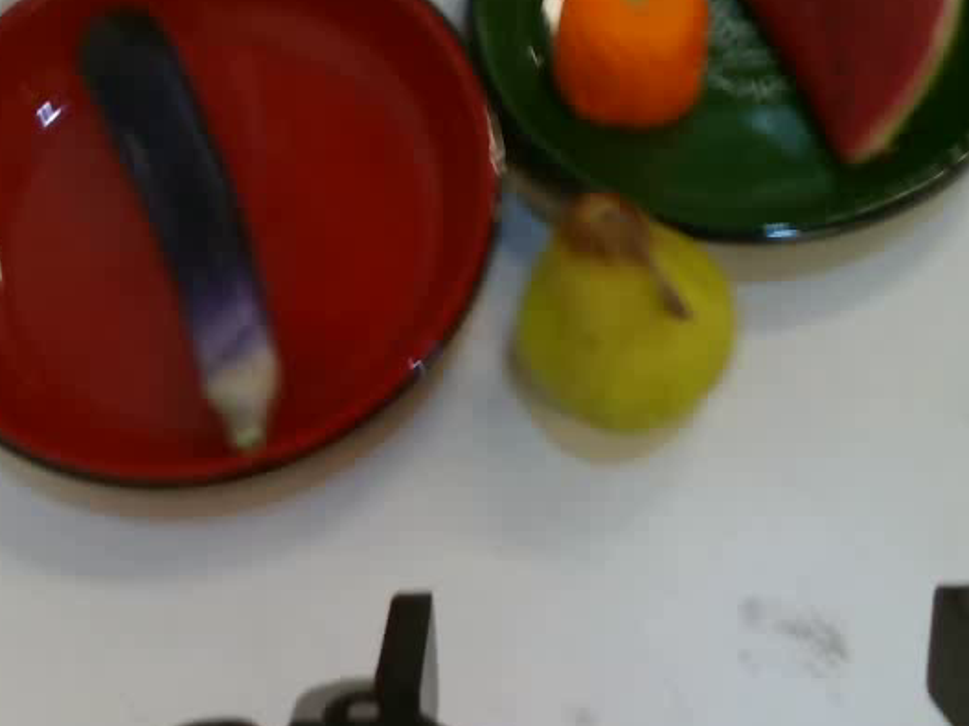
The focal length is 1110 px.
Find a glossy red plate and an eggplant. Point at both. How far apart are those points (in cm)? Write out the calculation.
Glossy red plate: pixel (339, 96), depth ≈ 47.0 cm
Eggplant: pixel (131, 68), depth ≈ 43.4 cm
Offset across the image ≈ 7.6 cm
Depth offset = 47.0 − 43.4 = 3.6 cm
Total distance = √(offset across the image² + depth offset²) = √(7.6² + 3.6²) = 8.4 cm
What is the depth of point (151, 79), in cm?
43.2
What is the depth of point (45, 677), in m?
0.410
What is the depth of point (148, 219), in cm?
42.6
